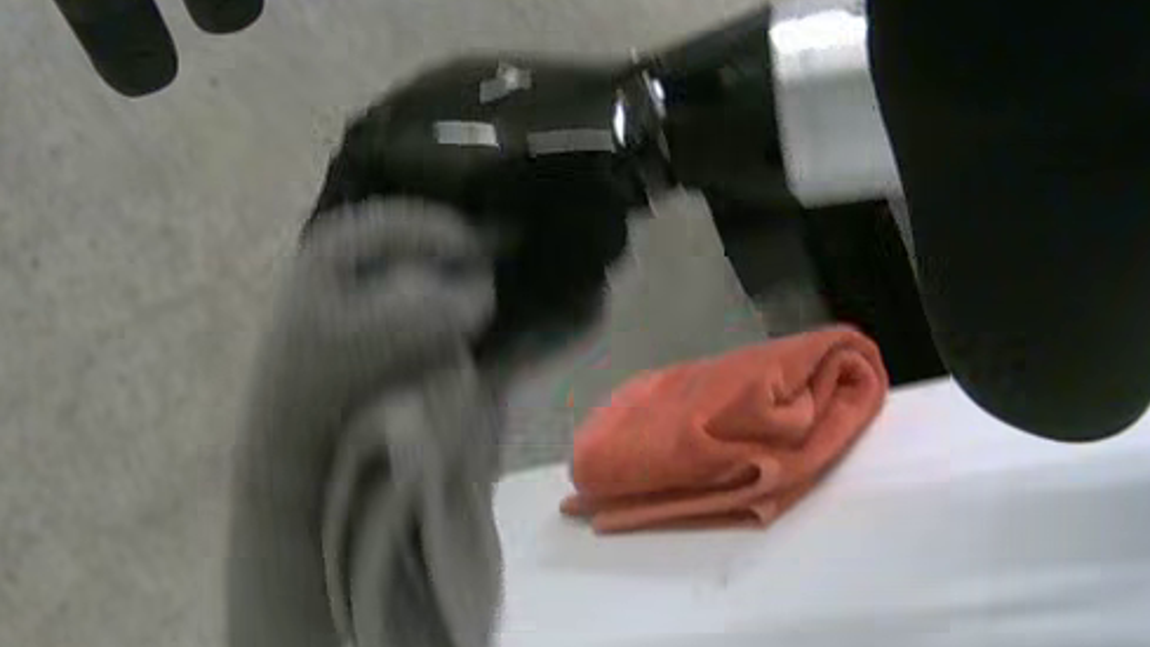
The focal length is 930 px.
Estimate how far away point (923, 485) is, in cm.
55.4
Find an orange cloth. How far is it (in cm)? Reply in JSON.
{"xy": [734, 427], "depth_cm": 60.3}
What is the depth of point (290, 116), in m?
0.922
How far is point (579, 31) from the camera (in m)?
1.423
